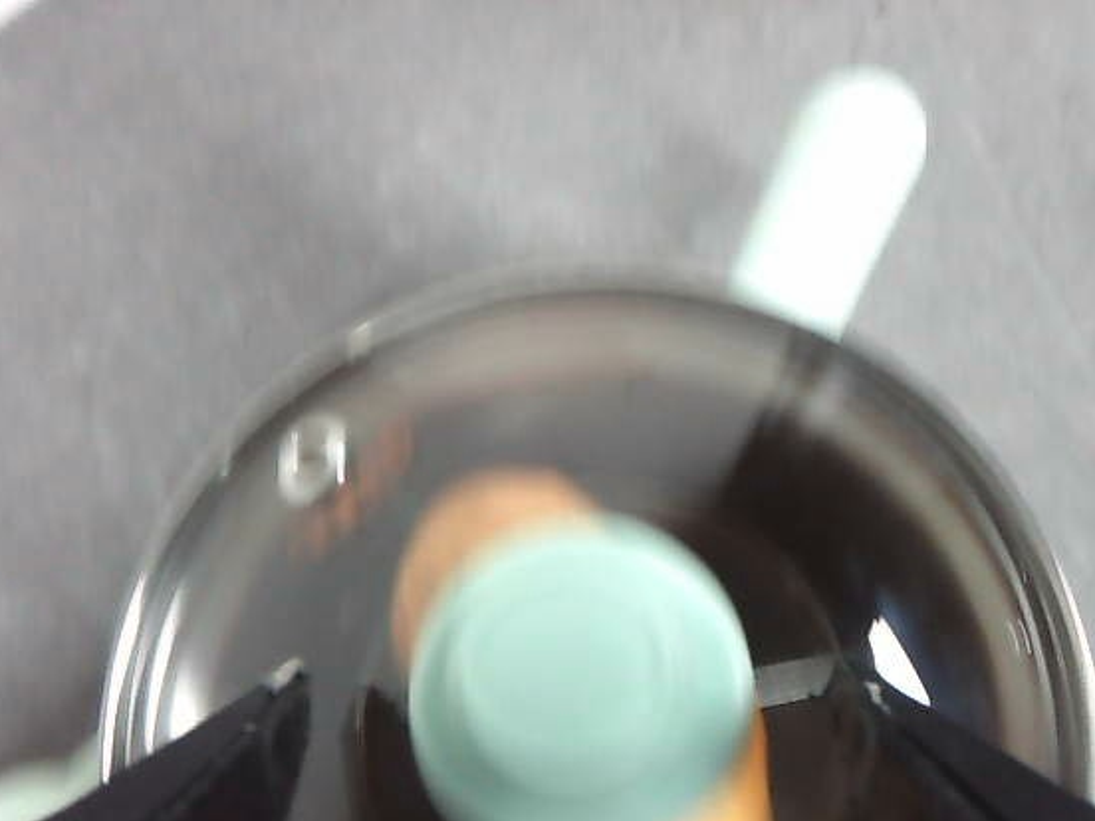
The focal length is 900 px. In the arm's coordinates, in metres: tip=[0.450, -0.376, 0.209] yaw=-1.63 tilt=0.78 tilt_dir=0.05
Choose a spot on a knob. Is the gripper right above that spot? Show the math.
Knob: pixel (582, 687)
Going straight down, the gripper lands at: (579, 693)
Offset right in the picture ≈ 0.002 m
Offset up in the picture ≈ -0.002 m
Picture right, in the arm's axes = (cos(yaw), sin(yaw)) = (cos(-1.63), sin(-1.63)) = (-0.059, -0.998)
Picture up, in the arm's axes = (-sin(yaw), cos(yaw)) = (0.998, -0.059)
Move = offset right · picture right + offset up · picture up = 0.002 · (-0.059, -0.998) + (-0.002) · (0.998, -0.059) = (-0.002, -0.002) m
New position = tip + move = (0.450, -0.376) + (-0.002, -0.002) = (0.448, -0.378) m
Length of the move = √((-0.002)² + (-0.002)²) = 0.003 m
Lined up (within 0.02 m)? 0.003 < 0.02, so yes
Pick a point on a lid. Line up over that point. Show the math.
Lid: pixel (576, 399)
Going straight down, the gripper lands at: (579, 693)
Offset right in the picture ≈ -0.004 m
Offset up in the picture ≈ 0.065 m
Picture right, in the arm's axes = (cos(yaw), sin(yaw)) = (cos(-1.63), sin(-1.63)) = (-0.059, -0.998)
Picture up, in the arm's axes = (-sin(yaw), cos(yaw)) = (0.998, -0.059)
Move = offset right · picture right + offset up · picture up = -0.004 · (-0.059, -0.998) + 0.065 · (0.998, -0.059) = (0.065, 0.000) m
New position = tip + move = (0.450, -0.376) + (0.065, 0.000) = (0.515, -0.376) m
Length of the move = √(0.065² + 0.000²) = 0.065 m
Already lined up (within 0.02 m)? 0.065 ≥ 0.02, so no
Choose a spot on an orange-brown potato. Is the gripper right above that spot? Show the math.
Orange-brown potato: pixel (488, 520)
Going straight down, the gripper lands at: (579, 693)
Offset right in the picture ≈ -0.020 m
Offset up in the picture ≈ 0.039 m
Picture right, in the arm's axes = (cos(yaw), sin(yaw)) = (cos(-1.63), sin(-1.63)) = (-0.059, -0.998)
Picture up, in the arm's axes = (-sin(yaw), cos(yaw)) = (0.998, -0.059)
Move = offset right · picture right + offset up · picture up = -0.020 · (-0.059, -0.998) + 0.039 · (0.998, -0.059) = (0.040, 0.018) m
New position = tip + move = (0.450, -0.376) + (0.040, 0.018) = (0.490, -0.358) m
Length of the move = √(0.040² + 0.018²) = 0.044 m
Lined up (within 0.02 m)? 0.044 ≥ 0.02, so no
